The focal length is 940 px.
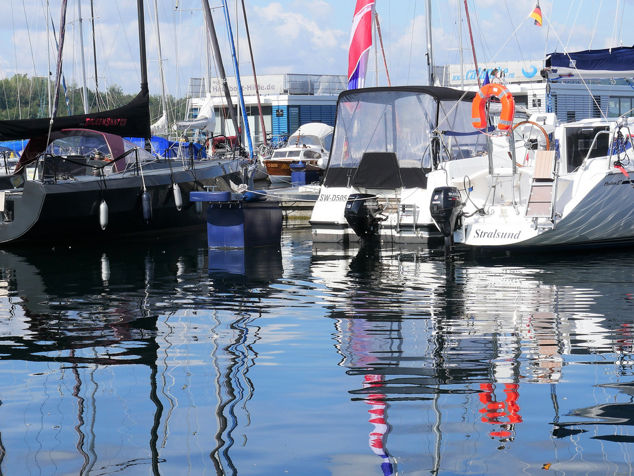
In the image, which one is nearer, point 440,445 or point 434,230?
point 440,445

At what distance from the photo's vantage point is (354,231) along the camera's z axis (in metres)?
15.7

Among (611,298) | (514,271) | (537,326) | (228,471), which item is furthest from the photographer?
(514,271)

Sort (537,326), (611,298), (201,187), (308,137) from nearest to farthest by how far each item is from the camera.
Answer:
(537,326), (611,298), (201,187), (308,137)

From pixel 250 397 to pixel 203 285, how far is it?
6125 mm

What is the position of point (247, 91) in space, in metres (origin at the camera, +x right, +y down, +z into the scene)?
(-3.75, -7.90, 50.70)

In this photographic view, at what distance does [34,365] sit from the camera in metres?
7.70

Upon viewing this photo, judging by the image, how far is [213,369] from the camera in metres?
7.38

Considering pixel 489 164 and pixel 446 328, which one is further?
pixel 489 164

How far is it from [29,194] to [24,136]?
1.39 metres

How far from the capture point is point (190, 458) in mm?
5232

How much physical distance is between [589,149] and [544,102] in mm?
29634

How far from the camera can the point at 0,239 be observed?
16.8 meters

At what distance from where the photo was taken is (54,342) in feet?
28.5

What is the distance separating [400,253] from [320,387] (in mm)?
9286

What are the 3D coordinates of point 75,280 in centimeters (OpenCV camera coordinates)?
(-342, 60, 1326)

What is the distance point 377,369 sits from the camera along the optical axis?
23.8 ft

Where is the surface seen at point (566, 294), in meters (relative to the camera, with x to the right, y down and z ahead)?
(2.87, 0.66, 10.85)

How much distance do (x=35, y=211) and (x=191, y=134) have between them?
606 inches

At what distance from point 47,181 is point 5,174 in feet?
6.32

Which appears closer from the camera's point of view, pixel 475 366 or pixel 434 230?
pixel 475 366

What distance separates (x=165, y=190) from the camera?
61.3 feet

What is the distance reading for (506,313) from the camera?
31.7ft
